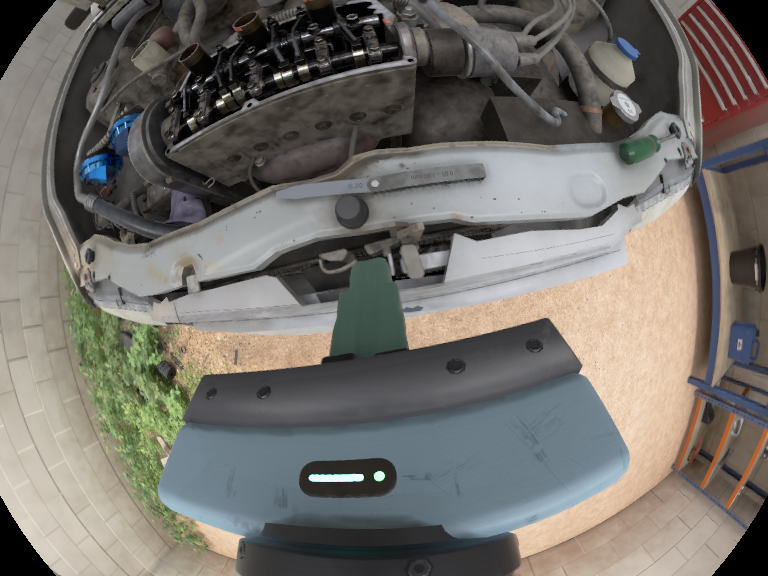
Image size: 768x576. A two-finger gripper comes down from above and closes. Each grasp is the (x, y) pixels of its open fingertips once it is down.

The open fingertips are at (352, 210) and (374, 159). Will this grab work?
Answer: No

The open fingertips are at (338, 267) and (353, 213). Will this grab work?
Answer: No

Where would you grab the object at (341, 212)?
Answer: [[332, 230], [374, 197]]

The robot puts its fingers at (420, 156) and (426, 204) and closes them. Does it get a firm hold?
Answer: Yes

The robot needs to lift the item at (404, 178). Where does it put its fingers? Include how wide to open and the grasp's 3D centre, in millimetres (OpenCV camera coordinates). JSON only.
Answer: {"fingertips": [[392, 160], [393, 208]], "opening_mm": 46, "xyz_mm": [8, -90, 215]}

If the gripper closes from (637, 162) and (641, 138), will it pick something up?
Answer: No

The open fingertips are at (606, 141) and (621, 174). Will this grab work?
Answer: No

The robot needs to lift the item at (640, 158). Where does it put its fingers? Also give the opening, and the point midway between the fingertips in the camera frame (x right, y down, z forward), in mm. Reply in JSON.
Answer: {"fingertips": [[626, 132], [645, 169]], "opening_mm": 51, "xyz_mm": [316, -172, 186]}

